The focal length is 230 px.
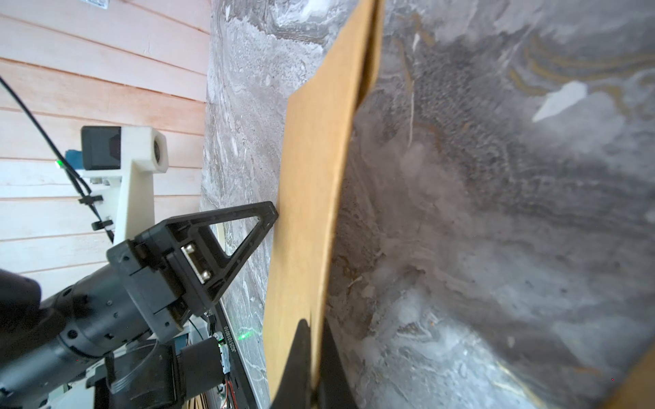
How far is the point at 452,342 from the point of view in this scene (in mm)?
100

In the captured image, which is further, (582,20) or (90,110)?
(90,110)

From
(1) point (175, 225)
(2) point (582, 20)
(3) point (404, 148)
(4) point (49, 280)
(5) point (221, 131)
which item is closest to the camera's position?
(2) point (582, 20)

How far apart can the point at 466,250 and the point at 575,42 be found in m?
0.07

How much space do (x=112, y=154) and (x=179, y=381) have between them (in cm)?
27.3

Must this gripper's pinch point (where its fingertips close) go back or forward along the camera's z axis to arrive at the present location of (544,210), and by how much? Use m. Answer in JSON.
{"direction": "back", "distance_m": 0.019}

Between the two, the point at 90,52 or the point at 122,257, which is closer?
the point at 122,257

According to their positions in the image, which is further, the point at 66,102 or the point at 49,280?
the point at 49,280

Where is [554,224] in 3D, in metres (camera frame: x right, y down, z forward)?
(0.078, 0.007, 0.074)

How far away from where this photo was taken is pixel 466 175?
0.307ft

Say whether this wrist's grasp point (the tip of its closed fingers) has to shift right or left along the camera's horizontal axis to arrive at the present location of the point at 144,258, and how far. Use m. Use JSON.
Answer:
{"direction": "left", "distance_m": 0.104}

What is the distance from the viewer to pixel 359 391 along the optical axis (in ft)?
0.48

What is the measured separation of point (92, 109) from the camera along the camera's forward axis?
0.39 metres

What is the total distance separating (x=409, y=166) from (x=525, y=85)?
0.156 feet

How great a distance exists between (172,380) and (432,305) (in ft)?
1.06

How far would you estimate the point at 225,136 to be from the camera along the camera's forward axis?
34.3cm

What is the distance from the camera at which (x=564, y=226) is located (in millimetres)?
73

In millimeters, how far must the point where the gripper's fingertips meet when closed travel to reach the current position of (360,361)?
71

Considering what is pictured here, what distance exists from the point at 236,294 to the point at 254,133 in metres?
0.21

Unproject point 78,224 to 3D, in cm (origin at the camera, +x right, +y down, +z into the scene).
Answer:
(-46.0, 4.1, 44.6)

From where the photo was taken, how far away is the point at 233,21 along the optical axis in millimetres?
299

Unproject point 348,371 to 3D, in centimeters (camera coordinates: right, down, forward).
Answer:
(2.3, 10.6, 15.3)

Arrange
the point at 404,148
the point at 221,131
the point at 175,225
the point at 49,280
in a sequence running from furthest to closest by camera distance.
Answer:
the point at 49,280, the point at 221,131, the point at 175,225, the point at 404,148

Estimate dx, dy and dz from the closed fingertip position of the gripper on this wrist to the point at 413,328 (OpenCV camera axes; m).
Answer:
(0.049, 0.009, 0.019)

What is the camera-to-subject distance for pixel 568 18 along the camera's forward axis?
0.07m

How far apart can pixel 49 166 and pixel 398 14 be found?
1.867 ft

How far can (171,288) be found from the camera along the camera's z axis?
0.14 m
